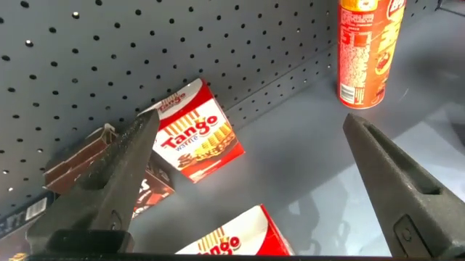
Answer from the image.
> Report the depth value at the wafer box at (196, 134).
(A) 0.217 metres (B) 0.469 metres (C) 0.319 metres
(C) 0.319 metres
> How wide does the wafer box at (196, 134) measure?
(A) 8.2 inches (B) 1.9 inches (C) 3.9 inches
(C) 3.9 inches
